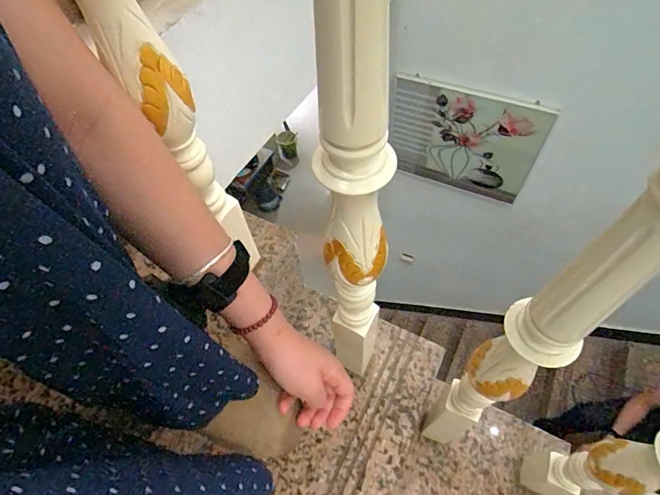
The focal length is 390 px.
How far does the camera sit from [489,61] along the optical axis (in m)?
1.267

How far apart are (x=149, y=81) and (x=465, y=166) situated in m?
1.591

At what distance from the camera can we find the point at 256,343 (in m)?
0.388

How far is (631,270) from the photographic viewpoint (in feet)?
0.670

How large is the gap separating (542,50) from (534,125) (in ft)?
0.934

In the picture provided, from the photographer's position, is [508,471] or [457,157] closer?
[508,471]

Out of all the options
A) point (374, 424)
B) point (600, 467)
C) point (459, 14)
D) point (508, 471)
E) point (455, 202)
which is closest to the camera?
point (600, 467)

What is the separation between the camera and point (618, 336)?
2.081 meters

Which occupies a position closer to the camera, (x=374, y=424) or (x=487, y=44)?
(x=374, y=424)

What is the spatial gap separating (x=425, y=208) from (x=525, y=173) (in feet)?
1.867

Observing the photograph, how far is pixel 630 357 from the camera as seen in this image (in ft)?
6.588

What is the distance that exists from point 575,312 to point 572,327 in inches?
0.60

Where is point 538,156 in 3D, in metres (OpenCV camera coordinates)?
(0.783, -0.342, 1.468)

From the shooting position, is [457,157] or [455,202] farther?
[455,202]

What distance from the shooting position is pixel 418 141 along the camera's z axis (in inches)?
67.65

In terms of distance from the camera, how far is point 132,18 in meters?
0.256

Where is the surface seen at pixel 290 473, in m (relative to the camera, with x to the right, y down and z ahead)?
(-0.054, 0.312, 0.537)

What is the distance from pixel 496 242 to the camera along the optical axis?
6.581ft

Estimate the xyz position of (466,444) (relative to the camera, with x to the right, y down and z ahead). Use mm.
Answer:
(243, 350, 694)

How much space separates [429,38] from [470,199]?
76.4 cm

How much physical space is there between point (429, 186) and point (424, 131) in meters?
0.305

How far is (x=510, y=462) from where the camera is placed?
0.679 m

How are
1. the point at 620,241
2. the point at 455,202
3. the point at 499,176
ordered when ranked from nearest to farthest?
the point at 620,241 → the point at 499,176 → the point at 455,202
